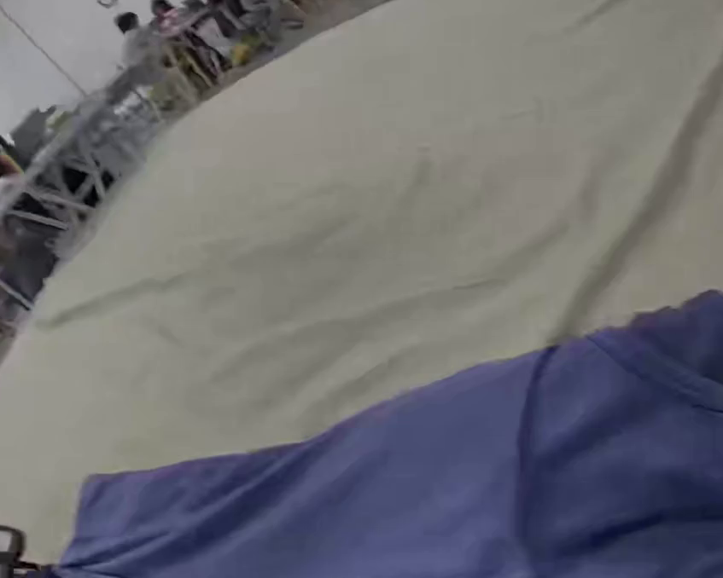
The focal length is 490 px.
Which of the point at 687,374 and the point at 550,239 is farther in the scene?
the point at 550,239

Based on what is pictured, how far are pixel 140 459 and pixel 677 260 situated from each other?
0.477m

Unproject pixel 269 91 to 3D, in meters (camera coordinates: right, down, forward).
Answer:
(-0.207, -0.460, 1.060)

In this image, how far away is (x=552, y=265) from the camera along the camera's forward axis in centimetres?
31.6

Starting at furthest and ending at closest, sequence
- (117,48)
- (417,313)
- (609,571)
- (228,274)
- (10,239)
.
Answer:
(117,48) > (10,239) > (228,274) > (417,313) > (609,571)

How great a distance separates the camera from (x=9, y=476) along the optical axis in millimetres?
575

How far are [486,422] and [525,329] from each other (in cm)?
7.8

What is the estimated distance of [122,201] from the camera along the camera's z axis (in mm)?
1159

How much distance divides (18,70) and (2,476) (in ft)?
31.737

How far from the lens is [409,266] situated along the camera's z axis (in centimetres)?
39.4

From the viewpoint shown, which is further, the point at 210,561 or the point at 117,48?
the point at 117,48

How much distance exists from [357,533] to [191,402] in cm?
24.5

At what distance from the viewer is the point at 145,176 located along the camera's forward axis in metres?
1.191

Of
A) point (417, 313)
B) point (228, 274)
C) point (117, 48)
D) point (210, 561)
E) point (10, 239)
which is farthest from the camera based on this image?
point (117, 48)

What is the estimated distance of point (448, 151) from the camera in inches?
18.92

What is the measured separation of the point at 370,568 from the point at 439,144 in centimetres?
41.3

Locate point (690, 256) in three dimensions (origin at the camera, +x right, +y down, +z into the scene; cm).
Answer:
(20.5, -2.8, 26.1)

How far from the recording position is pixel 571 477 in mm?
199

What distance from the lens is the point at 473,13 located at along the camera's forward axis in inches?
30.36

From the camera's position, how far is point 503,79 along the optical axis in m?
0.534

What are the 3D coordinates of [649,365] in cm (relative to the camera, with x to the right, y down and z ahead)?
(13.9, 3.2, 20.6)

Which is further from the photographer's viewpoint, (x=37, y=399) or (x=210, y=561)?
(x=37, y=399)

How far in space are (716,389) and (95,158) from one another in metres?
1.750
